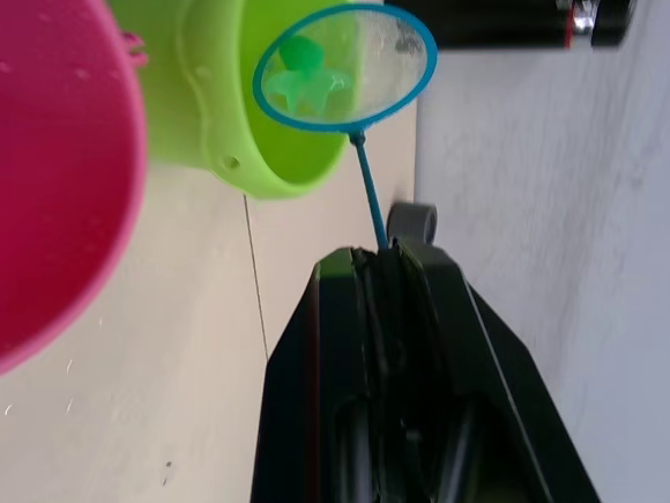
Depth estimate for the green toy fish at 303,78, please. Give it in cm. 18.3 cm
Tell me the depth offset from pixel 168,438 to pixel 555,312. Give it in cm. 45.9 cm
Find the depth of pixel 254,311. Give it in cm. 36.1 cm
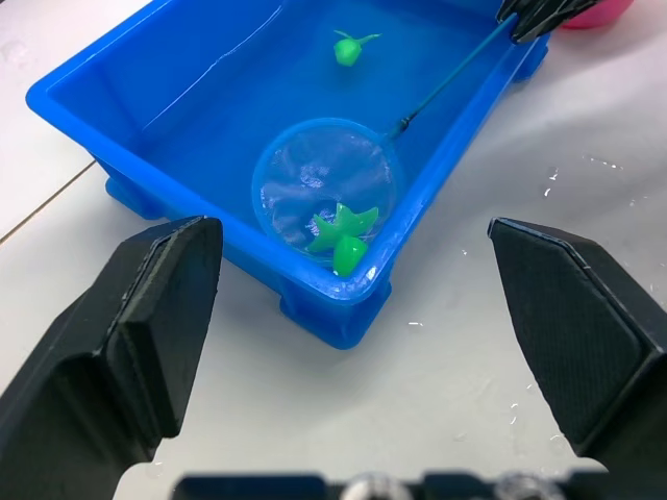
Depth estimate for the green toy fish at 345,230, please. Give it in cm. 22.4 cm
Tell me the depth offset from pixel 202,271 to pixel 200,202. Give it in cm. 9.3 cm
Find the depth of pixel 463,368. Give it in cm. 22.4 cm
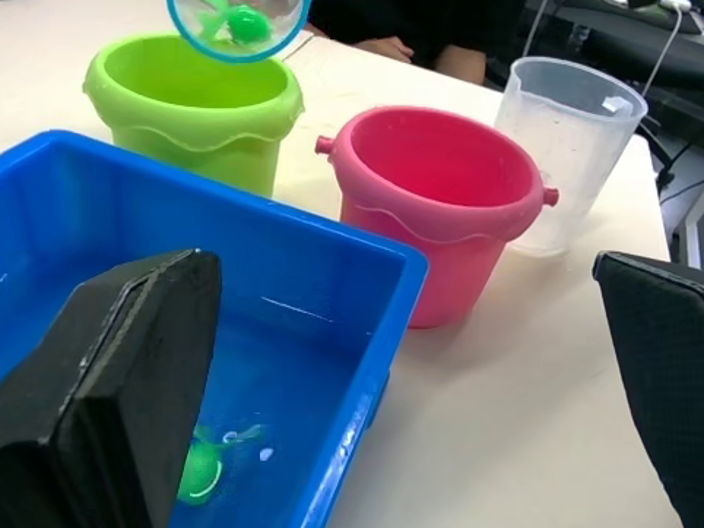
Depth estimate for pixel 691,375, please. Give it in cm. 6.9 cm
Tell me the depth offset from pixel 88,356 to pixel 412,297. Give it in cm. 17.0 cm
Find the depth of pixel 149,182. Give it in cm. 27.0 cm
